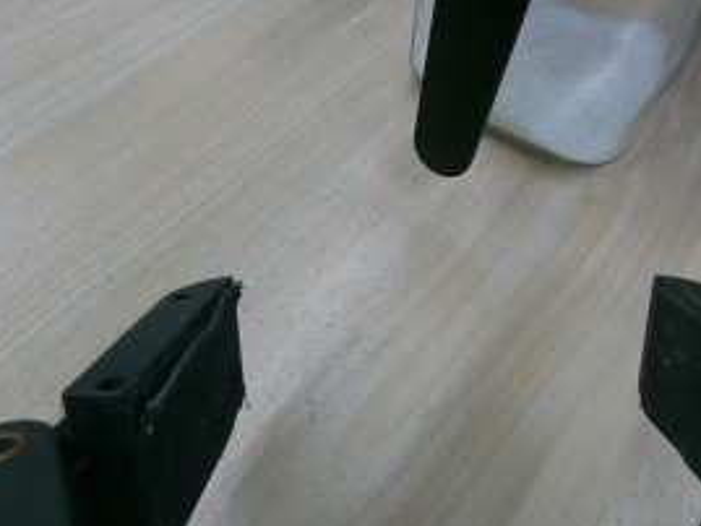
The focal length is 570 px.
the spot at pixel (50, 303) or the spot at pixel (191, 420) in front	The spot at pixel (191, 420).
depth at the spot at pixel (233, 272)	142 millimeters.
distance from camera to the spot at pixel (444, 97)	120 millimeters.
the spot at pixel (196, 209) depth estimate	152 millimeters.
camera depth of the spot at pixel (650, 501)	114 millimeters.
the spot at pixel (488, 488) depth estimate	115 millimeters.
3D distance between the spot at pixel (196, 209) and the spot at pixel (444, 97)	71 millimeters.
the spot at pixel (233, 272) → the spot at pixel (650, 501) length	108 millimeters.
